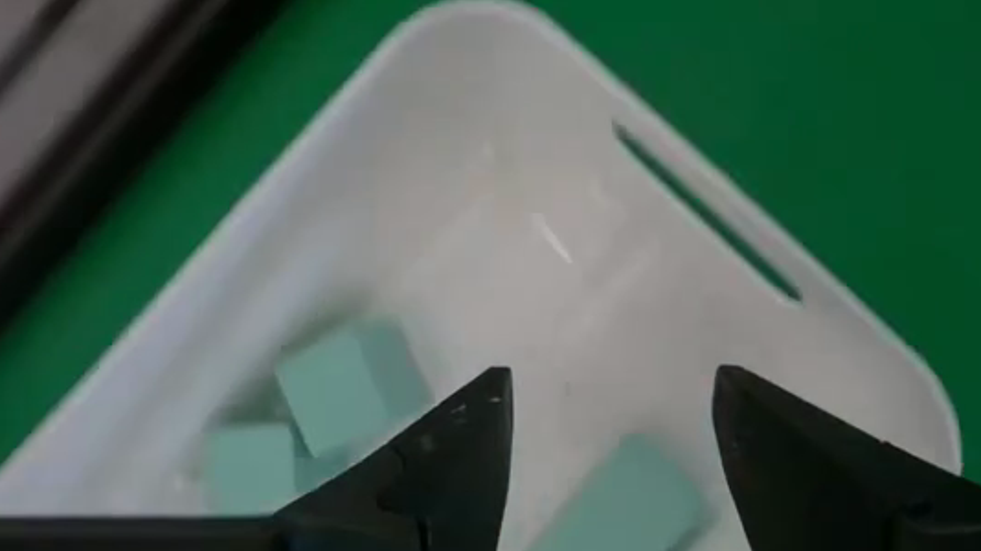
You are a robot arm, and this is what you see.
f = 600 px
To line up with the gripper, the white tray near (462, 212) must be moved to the right in this image.
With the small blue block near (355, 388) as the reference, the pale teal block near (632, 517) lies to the right in the picture.
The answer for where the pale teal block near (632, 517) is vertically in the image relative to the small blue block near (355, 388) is down.
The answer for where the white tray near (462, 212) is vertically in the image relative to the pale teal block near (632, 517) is up.
